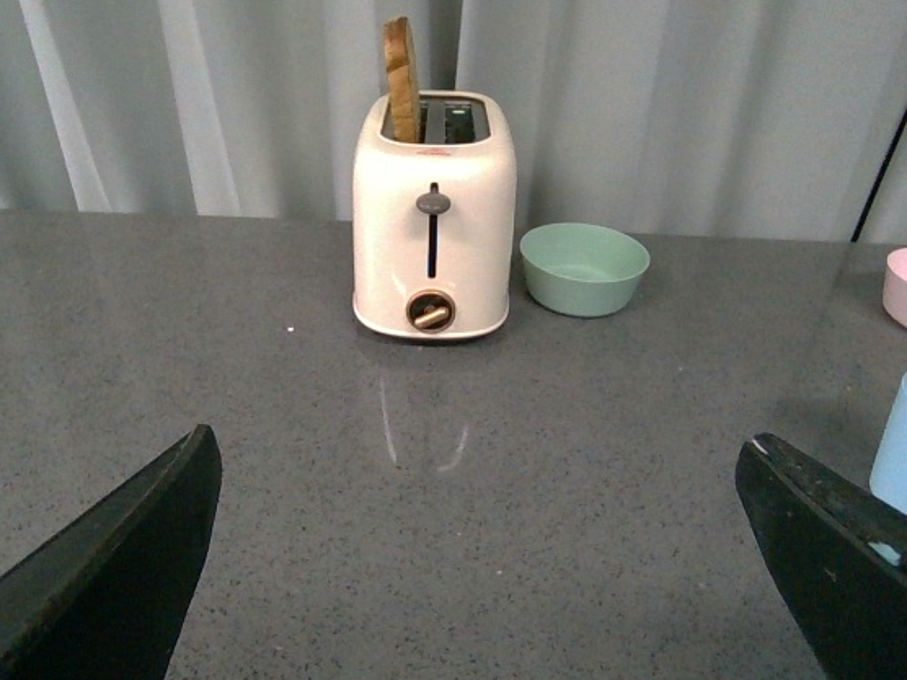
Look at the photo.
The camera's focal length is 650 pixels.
The gripper should point straight at the cup seen at (902, 478). How far must it move in each in-plane direction?
(A) left by 0.286 m, up by 0.211 m
(B) left by 0.286 m, down by 0.211 m
(C) right by 0.286 m, up by 0.211 m
(D) right by 0.286 m, down by 0.211 m
=> D
How far must the end effector move forward until its tips are level with the cup seen at (902, 478)?
(A) 0.069 m
(B) 0.368 m
(C) 0.210 m
(D) 0.120 m
=> C
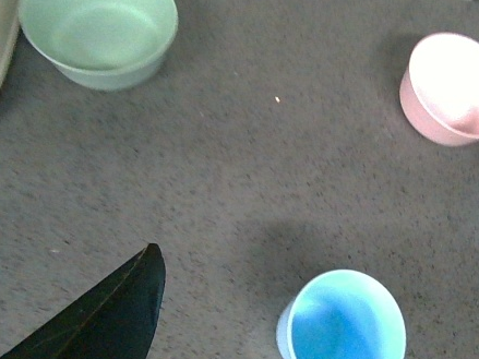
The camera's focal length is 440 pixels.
How far must the end effector move forward until its tips are level with the sage green bowl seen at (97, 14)?
(A) 0.161 m
(B) 0.336 m
=> B
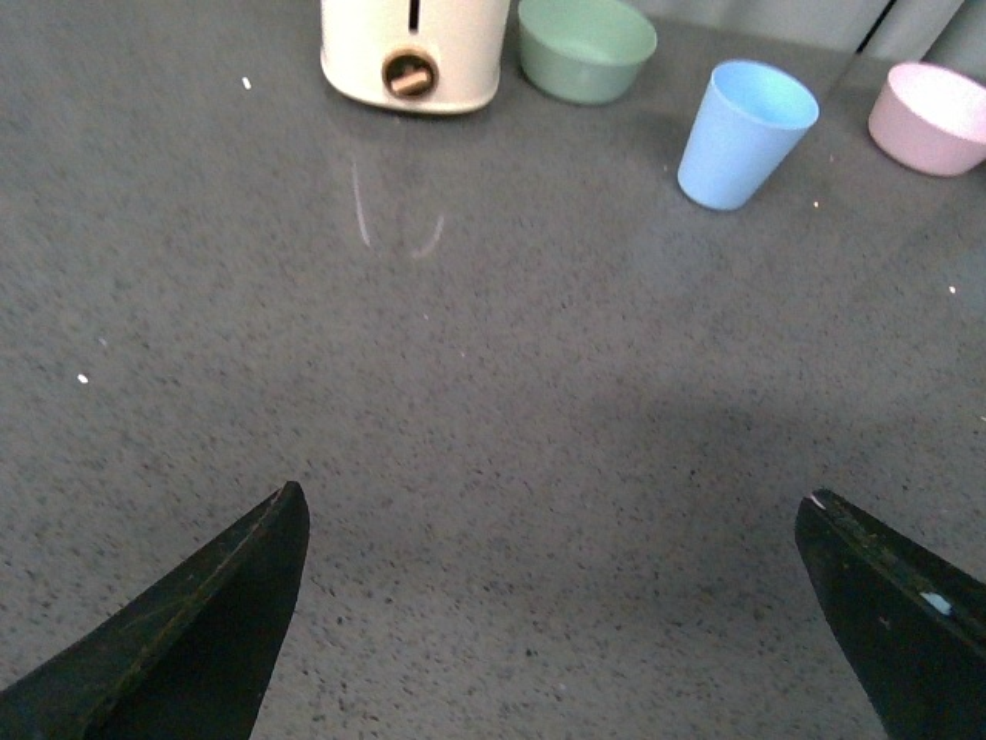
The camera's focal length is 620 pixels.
How far must the end effector move forward until its tips are level with the cup seen at (758, 124)?
(A) 0.624 m
(B) 0.350 m
(C) 1.111 m
=> B
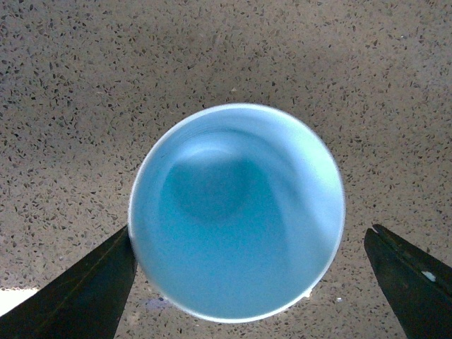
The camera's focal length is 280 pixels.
How far must the end effector move forward until its tips are level with the cup?
(A) 0.064 m
(B) 0.020 m
(C) 0.036 m
(D) 0.114 m
=> A
